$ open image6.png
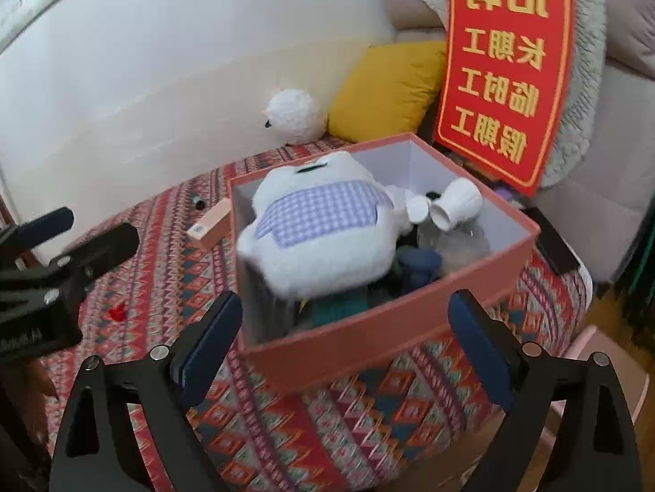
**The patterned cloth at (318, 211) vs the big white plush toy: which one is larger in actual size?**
The big white plush toy.

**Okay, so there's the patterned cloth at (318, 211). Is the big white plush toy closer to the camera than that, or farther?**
Farther.

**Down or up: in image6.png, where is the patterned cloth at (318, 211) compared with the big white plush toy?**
Down.

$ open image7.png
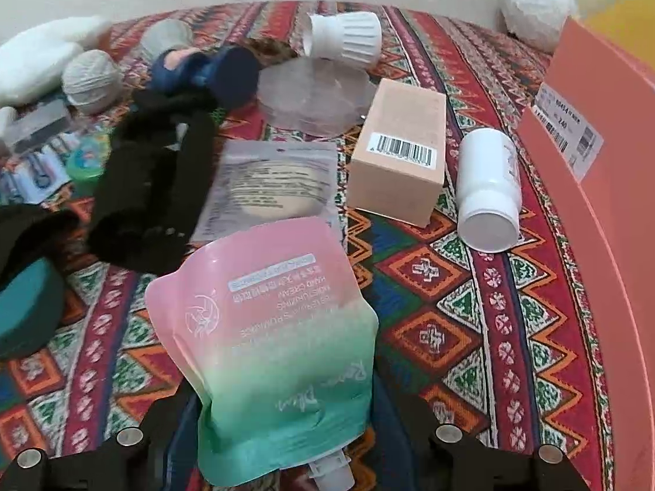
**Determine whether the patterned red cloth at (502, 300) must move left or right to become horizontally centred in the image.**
Left.

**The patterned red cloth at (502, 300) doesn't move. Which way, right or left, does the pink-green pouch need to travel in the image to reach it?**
Right.

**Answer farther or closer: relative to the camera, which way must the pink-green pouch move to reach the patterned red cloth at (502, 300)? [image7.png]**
Farther.

